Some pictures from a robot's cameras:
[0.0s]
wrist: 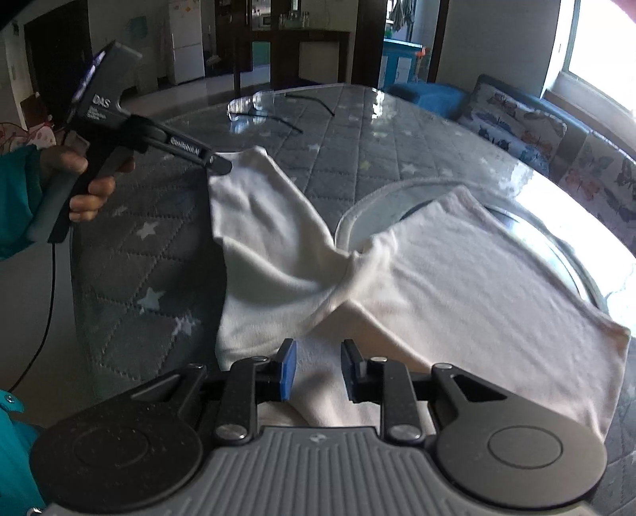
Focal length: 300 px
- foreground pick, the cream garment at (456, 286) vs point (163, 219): cream garment at (456, 286)
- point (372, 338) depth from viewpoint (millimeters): 163
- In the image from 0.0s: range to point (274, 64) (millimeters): 2629
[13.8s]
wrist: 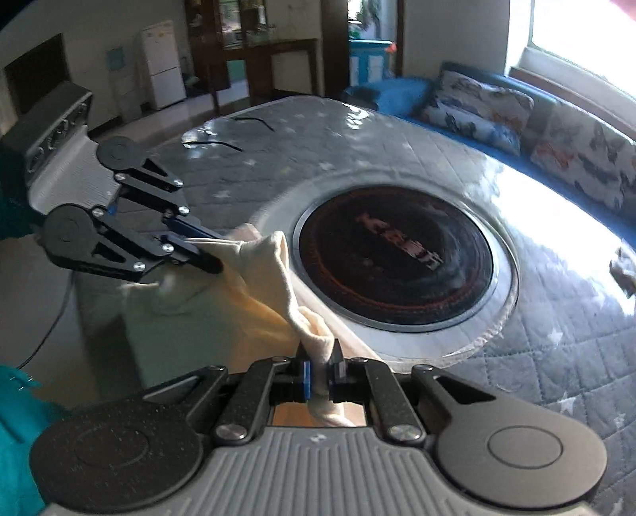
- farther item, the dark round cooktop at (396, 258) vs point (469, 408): dark round cooktop at (396, 258)
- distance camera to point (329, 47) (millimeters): 2130
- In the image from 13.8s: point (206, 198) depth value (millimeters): 394
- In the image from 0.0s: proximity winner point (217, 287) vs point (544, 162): point (217, 287)
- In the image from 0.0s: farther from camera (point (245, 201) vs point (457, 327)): point (245, 201)
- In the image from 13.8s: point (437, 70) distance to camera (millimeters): 1577
